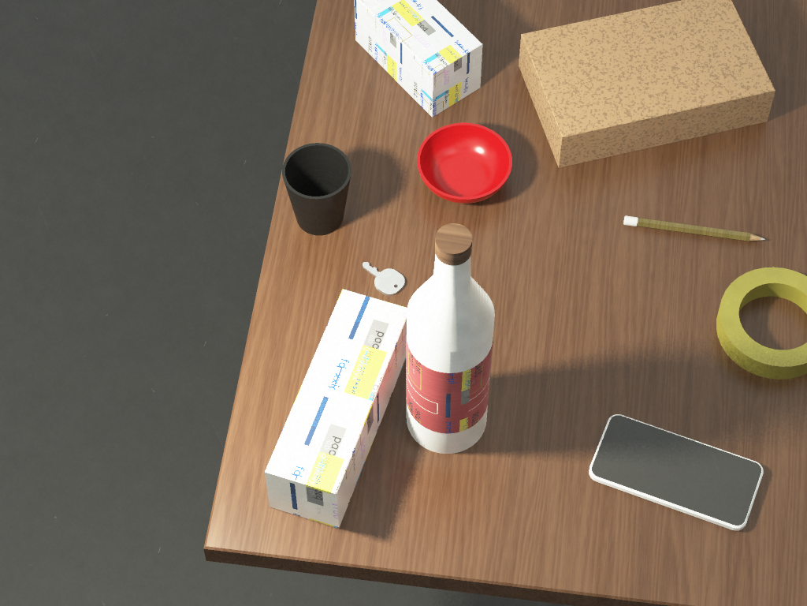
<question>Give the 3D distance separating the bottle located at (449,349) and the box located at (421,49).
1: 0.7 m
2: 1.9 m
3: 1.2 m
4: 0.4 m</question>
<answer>4</answer>
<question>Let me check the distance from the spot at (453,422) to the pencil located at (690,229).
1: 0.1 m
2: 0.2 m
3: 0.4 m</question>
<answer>3</answer>
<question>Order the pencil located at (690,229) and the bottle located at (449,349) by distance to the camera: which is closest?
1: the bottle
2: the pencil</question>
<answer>1</answer>
